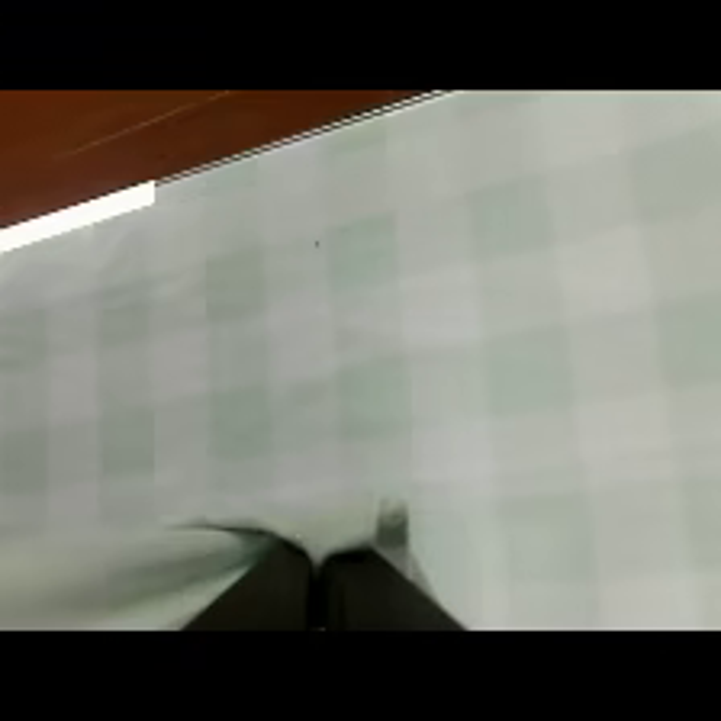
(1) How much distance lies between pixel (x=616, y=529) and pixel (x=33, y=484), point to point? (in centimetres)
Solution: Approximately 33.7 centimetres.
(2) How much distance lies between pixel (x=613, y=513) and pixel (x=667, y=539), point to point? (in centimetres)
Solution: Approximately 2.4 centimetres.
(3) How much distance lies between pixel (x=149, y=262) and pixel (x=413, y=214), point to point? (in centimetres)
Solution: Approximately 16.8 centimetres.
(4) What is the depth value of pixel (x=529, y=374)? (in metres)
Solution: Depth: 0.360 metres.
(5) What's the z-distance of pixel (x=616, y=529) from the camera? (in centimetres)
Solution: 33.3 centimetres, roughly.
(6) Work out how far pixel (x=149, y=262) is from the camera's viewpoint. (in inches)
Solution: Roughly 18.1 inches.
